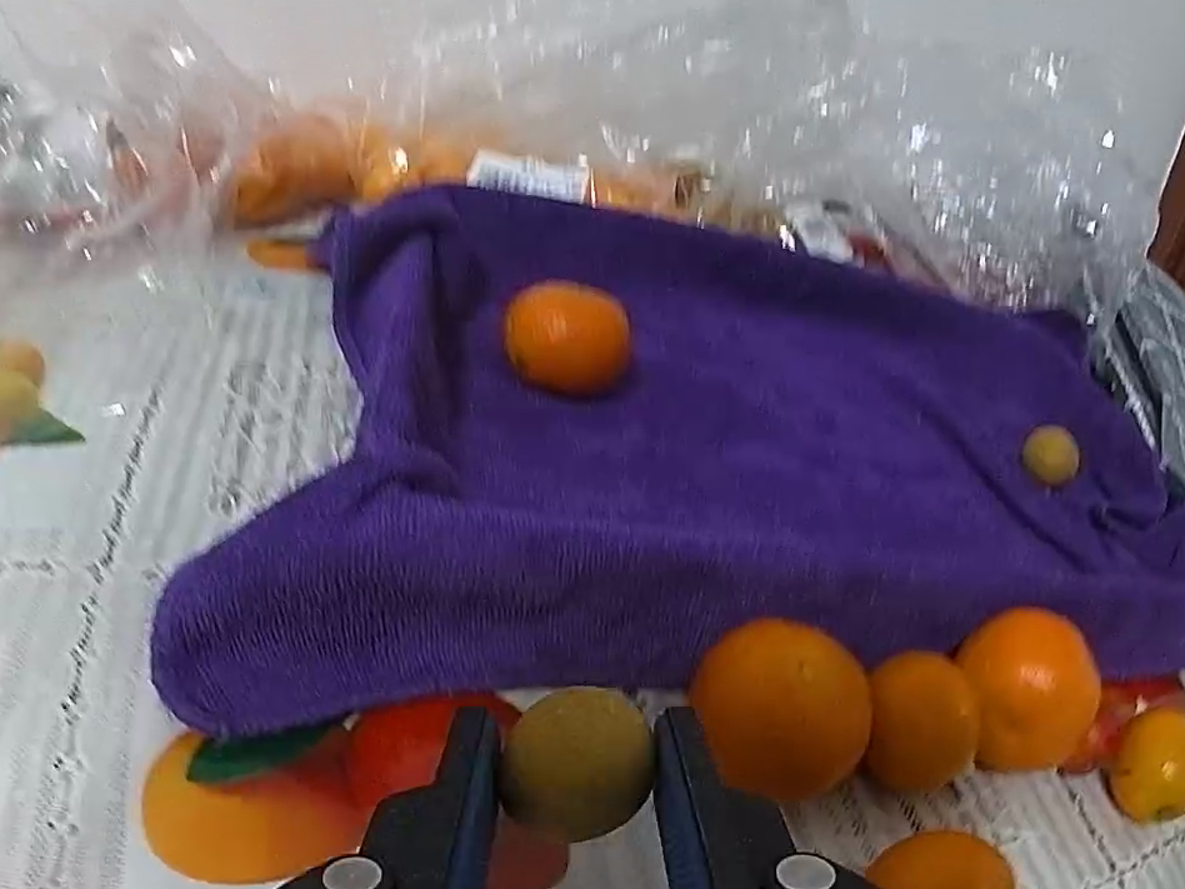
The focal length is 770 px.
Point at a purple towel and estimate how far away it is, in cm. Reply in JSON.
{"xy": [805, 441], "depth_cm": 26.5}
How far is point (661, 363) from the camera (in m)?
0.281
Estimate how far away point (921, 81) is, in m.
0.362
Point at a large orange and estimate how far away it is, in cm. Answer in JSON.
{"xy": [1034, 673], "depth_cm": 15.9}
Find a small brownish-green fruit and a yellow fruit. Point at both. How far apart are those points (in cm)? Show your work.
Small brownish-green fruit: pixel (575, 774), depth ≈ 10.8 cm
Yellow fruit: pixel (1159, 769), depth ≈ 16.0 cm
Difference across the image ≈ 16.5 cm
Depth difference = 16.0 - 10.8 = 5.2 cm
Total distance = sqrt(difference across the image^2 + depth difference^2) = sqrt(16.5^2 + 5.2^2) = 17.3 cm
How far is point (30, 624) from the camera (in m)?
0.144
